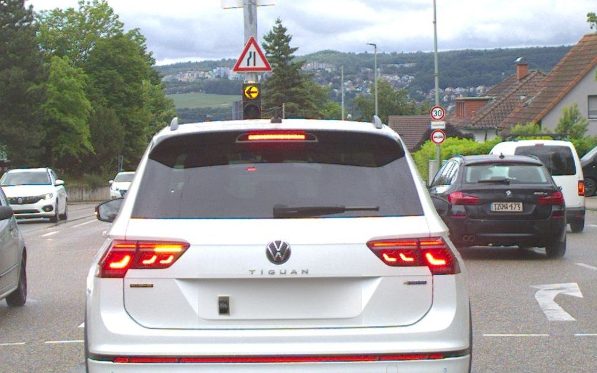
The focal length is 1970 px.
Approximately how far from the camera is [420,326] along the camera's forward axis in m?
8.68

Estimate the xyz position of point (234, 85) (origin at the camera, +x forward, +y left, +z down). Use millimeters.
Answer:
(40578, 1326, -2065)

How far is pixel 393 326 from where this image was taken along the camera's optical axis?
8.66m

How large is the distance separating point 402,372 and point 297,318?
20.3 inches

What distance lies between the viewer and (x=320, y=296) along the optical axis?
340 inches

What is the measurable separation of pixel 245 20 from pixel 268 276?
106 feet

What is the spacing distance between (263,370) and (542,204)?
18514 millimetres

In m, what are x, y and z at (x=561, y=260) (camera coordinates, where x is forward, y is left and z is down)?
(27.27, -3.64, 1.02)

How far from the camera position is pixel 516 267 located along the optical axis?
83.7 ft

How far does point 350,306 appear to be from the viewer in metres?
8.69

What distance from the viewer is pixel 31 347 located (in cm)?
1586

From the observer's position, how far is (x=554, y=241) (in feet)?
87.9

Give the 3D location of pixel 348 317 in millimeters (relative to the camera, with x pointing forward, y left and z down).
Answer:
(8647, -218, 570)

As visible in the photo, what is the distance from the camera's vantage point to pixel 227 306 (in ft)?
28.3

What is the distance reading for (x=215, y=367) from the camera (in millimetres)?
8529

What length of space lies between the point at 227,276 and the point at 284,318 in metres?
0.31

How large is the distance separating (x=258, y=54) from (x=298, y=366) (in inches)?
1272
